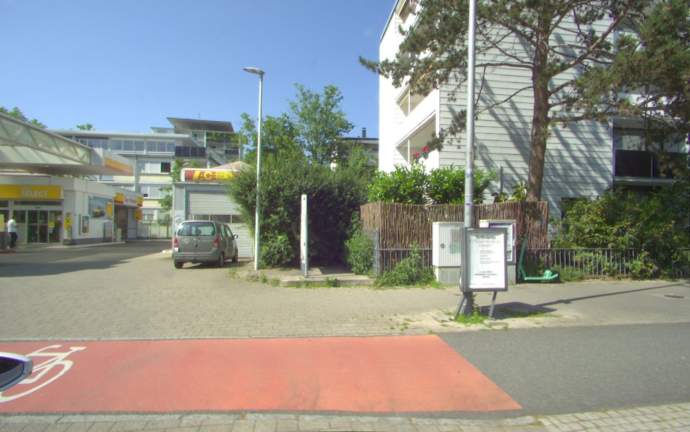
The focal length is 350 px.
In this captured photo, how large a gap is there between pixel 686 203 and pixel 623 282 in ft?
26.6

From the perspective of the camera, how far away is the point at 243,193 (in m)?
10.0

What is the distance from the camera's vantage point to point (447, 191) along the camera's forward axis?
9.09 m

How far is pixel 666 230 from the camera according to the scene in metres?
9.00

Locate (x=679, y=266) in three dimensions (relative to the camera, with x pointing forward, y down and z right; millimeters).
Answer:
(9342, 1128, 8835)

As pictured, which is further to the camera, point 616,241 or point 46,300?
point 616,241

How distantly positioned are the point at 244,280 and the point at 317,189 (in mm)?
3095

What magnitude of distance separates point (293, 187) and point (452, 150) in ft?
25.3

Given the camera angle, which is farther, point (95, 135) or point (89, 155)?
point (95, 135)

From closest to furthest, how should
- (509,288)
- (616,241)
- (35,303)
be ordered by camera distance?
(509,288), (35,303), (616,241)

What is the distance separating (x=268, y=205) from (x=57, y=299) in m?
4.96

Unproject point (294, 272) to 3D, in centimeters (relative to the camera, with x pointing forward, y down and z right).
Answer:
(921, 124, -133)

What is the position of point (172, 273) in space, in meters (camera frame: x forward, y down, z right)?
(10.34, 1.44, -5.07)

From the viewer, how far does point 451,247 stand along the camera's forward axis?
26.2 ft

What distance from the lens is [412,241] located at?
8.30 metres

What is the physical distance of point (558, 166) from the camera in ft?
49.6

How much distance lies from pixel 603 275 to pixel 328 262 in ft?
23.9

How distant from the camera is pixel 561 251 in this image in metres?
9.35

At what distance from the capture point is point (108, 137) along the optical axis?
4289 centimetres

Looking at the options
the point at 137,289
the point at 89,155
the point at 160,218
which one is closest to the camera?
the point at 137,289

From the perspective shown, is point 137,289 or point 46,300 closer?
point 46,300

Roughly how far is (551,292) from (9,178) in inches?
1181

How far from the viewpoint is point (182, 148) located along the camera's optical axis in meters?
41.1
